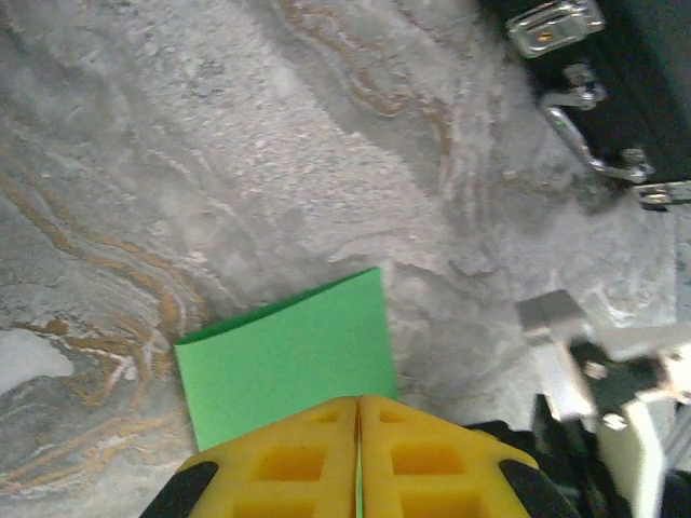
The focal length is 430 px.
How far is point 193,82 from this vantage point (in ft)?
0.472

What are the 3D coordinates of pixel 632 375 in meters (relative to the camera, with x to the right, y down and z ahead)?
(0.093, 0.038, 0.139)

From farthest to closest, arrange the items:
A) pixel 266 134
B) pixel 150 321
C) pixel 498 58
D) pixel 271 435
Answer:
pixel 498 58
pixel 266 134
pixel 150 321
pixel 271 435

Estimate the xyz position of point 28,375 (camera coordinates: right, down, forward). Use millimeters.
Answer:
(-92, 33, 120)

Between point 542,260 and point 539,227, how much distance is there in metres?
0.024

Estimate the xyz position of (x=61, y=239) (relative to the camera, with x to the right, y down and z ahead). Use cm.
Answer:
(-8.5, -0.6, 12.3)

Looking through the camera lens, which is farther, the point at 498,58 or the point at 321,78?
the point at 498,58

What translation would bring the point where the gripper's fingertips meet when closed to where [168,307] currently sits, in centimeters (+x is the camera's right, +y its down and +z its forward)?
(-6.3, -1.9, 5.0)

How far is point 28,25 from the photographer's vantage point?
0.116 meters

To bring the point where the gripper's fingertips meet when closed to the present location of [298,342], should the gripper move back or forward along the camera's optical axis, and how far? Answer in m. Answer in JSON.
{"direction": "forward", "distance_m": 0.082}

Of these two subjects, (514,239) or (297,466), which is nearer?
(297,466)

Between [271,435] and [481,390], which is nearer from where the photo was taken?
[271,435]

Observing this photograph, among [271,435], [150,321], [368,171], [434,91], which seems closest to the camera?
[271,435]

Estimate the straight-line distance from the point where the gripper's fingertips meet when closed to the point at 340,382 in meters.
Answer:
0.099

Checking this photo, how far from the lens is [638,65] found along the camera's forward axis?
22.8cm

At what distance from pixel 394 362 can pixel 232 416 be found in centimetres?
8.4

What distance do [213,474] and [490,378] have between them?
0.232 m

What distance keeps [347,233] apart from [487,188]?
0.108 meters

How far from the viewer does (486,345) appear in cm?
25.8

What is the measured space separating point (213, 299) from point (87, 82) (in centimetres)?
7.8

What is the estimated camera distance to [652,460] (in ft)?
0.467

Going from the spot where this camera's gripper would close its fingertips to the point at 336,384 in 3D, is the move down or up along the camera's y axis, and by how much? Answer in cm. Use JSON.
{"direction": "down", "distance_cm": 2.1}

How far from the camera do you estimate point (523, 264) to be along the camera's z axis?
279 millimetres

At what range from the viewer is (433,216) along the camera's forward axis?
0.729 feet

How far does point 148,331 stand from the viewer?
139 mm

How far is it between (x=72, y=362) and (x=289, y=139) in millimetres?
107

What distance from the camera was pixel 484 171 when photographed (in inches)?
9.73
